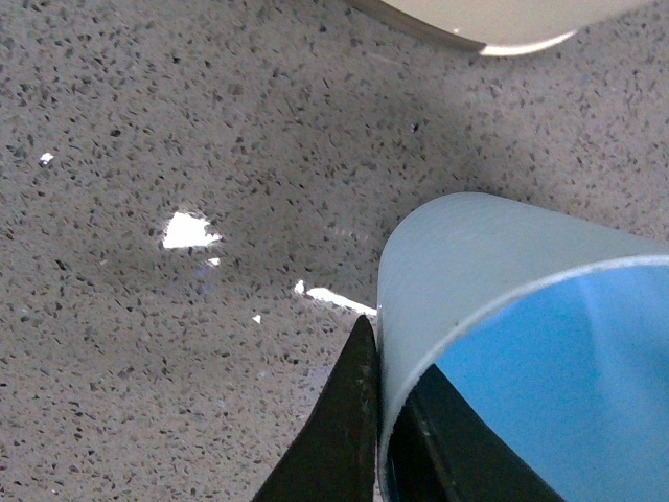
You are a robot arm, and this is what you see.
range to the surface at [583, 189] (inches) ... 6.2
depth reading for the surface at [132, 31] (inches) ... 4.7
the surface at [648, 80]/the surface at [90, 65] closer to camera ... surface at [90, 65]
camera range to the surface at [593, 91] (inches) ... 5.9
depth at the surface at [615, 164] (inches) ... 6.2
